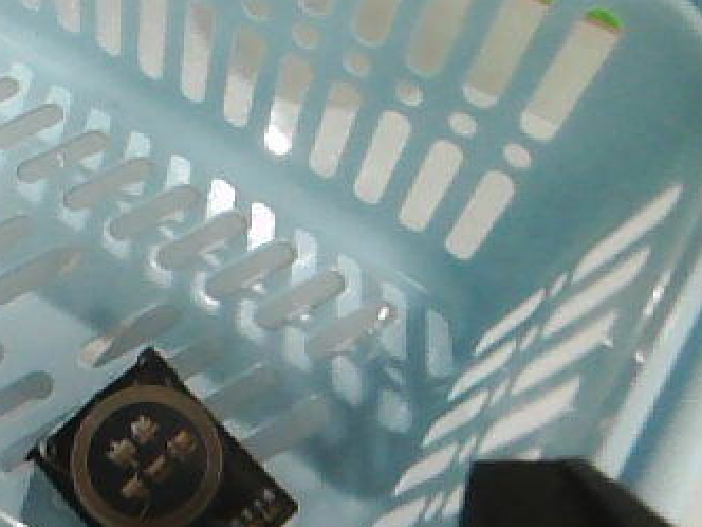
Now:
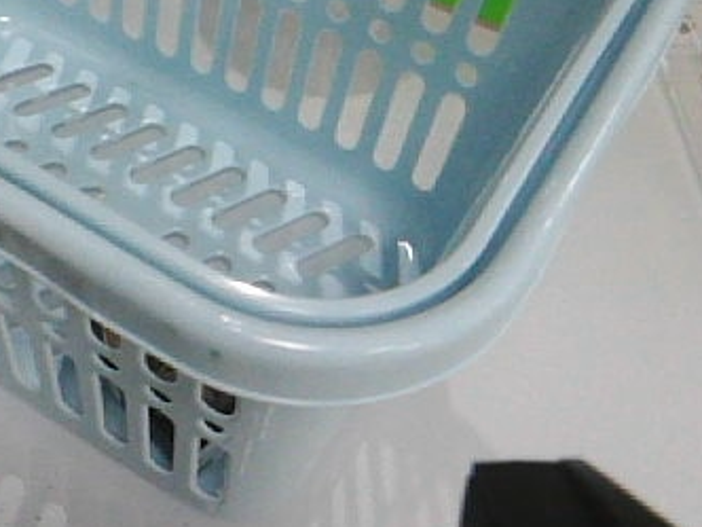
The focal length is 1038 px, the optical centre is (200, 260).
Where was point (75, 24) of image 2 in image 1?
[41, 30]
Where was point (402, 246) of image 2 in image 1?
[433, 317]
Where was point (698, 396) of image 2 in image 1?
out of view
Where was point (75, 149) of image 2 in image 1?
[44, 195]
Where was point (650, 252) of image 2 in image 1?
out of view
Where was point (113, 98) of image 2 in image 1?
[89, 124]
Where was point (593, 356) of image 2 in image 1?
hidden
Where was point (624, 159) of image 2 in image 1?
out of view
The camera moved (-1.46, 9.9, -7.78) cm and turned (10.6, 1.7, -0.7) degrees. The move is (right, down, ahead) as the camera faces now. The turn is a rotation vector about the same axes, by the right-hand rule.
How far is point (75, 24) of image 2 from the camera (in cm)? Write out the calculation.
Same point in image 1: (41, 30)
Lens distortion: small
Without the rotation = (41, 30) rotated by (-10.6, -1.7, 0.7) degrees = (15, 223)
Shift in y = 223 - 24 = 199 px
Pixels from centre = 223 - 260 = -37 px
Depth = (focal length × move down - pixels from centre × move ahead) / shift = (1038 × 9.9 - (-37) × (-7.78)) / 199 = (10276.2 - 287.86) / 199 = 9988.34 / 199 = 50.2 cm
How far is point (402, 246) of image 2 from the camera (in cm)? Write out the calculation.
Same point in image 1: (433, 317)
Lens distortion: small
Without the rotation = (433, 317) rotated by (-10.6, -1.7, 0.7) degrees = (405, 516)
Shift in y = 516 - 246 = 270 px
Pixels from centre = 516 - 260 = 256 px
Depth = (focal length × move down - pixels from centre × move ahead) / shift = (1038 × 9.9 - 256 × (-7.78)) / 270 = (10276.2 - (-1991.68)) / 270 = 12267.88 / 270 = 45.4 cm
